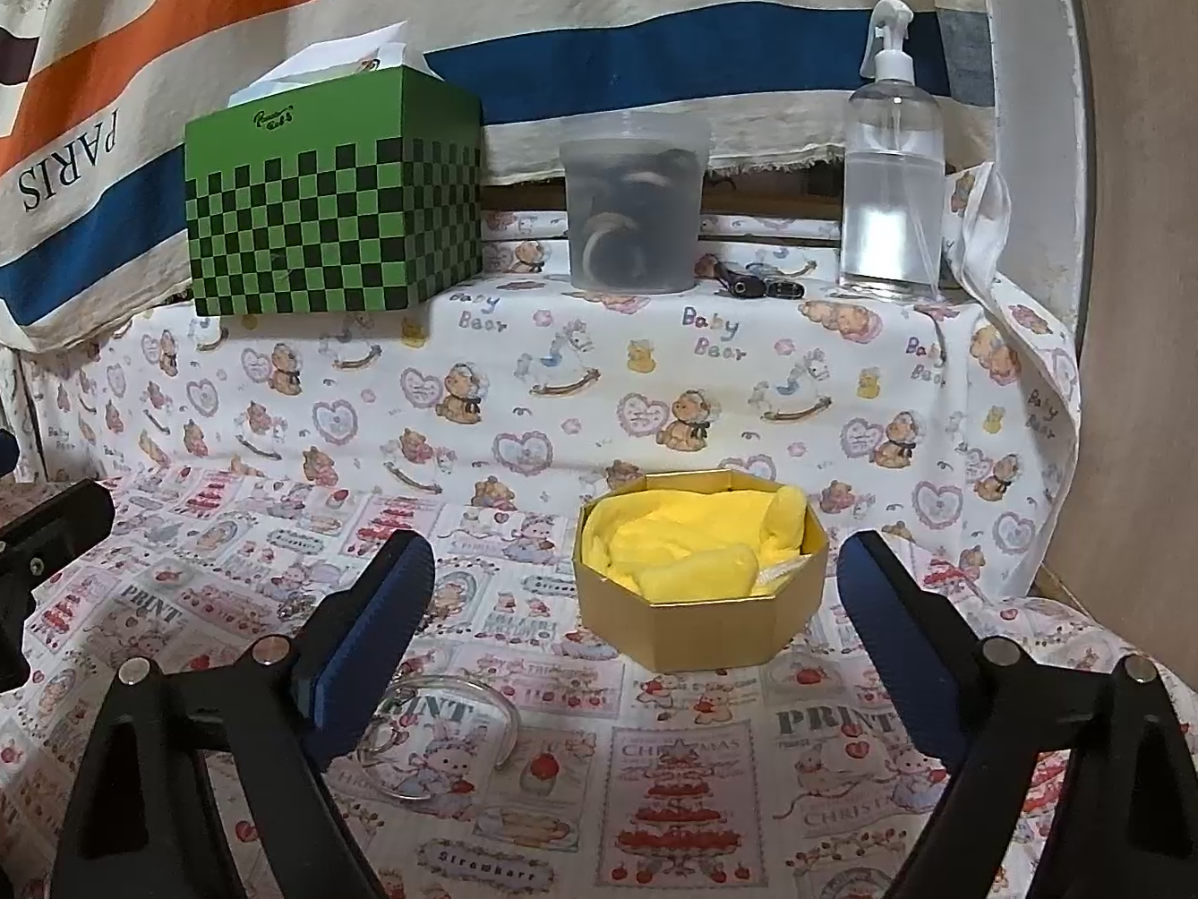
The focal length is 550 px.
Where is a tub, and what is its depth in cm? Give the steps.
Pixel: (632, 200)
Opposite edges: (566, 201), (701, 201)
Size in pixels = 701 - 566 = 135 px
True size ≈ 7.9 cm
Distance from the camera = focal length * true size / size in pixels = 550 * 7.9 / 135 = 32.2 cm
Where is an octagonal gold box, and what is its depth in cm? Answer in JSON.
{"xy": [697, 589], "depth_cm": 21.2}
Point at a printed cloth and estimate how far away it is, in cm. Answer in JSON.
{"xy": [689, 790], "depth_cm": 15.3}
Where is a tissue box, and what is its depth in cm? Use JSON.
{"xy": [333, 200], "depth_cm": 25.2}
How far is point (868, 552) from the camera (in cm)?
9.3
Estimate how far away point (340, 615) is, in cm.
7.4
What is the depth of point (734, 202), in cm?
41.2
